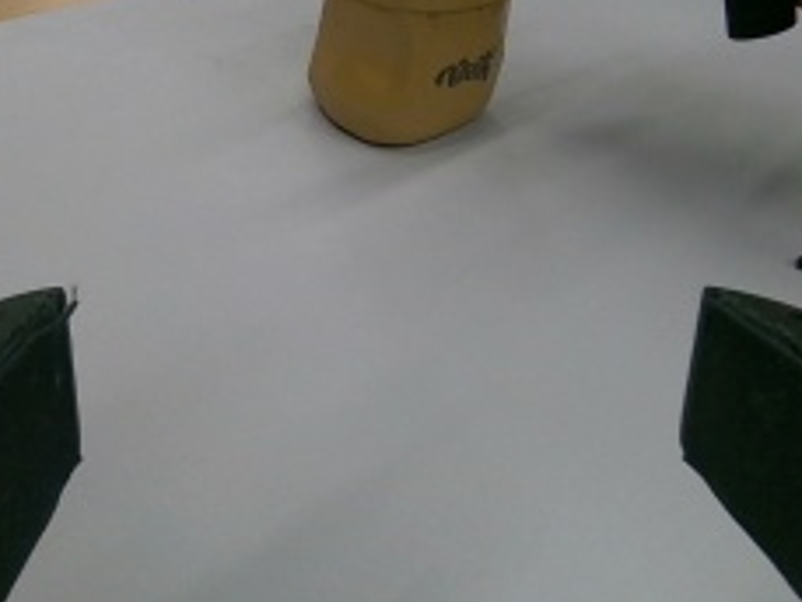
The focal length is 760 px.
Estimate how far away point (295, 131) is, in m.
0.33
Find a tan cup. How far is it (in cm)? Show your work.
Position in the image: (408, 54)
Endpoints: (322, 5), (500, 41)
Apparent size = √((500 − 322)² + (41 − 5)²) = 182 px
Actual size ≈ 7.5 cm
Distance = focal length × actual size ÷ apparent size = 760 × 7.5 ÷ 182 = 31.3 cm
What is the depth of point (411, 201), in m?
0.30
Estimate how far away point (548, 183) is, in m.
0.31
